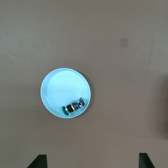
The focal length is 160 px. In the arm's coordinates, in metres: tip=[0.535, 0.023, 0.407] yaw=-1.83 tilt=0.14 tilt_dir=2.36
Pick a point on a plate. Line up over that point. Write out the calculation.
Plate: pixel (60, 90)
Spot straight below the gripper: (108, 91)
Error right in the picture ≈ -0.178 m
Error up in the picture ≈ 0.007 m
Picture right, in the arm's axes = (cos(yaw), sin(yaw)) = (cos(-1.83), sin(-1.83)) = (-0.256, -0.967)
Picture up, in the arm's axes = (-sin(yaw), cos(yaw)) = (0.967, -0.256)
Move = error right × picture right + error up × picture up = -0.178 × (-0.256, -0.967) + 0.007 × (0.967, -0.256) = (0.052, 0.170) m
New position = tip + move = (0.535, 0.023) + (0.052, 0.170) = (0.587, 0.193) m
Distance to move = √(0.052² + 0.170²) = 0.178 m
Lined up before moving (within 0.02 m)? 0.178 ≥ 0.02, so no
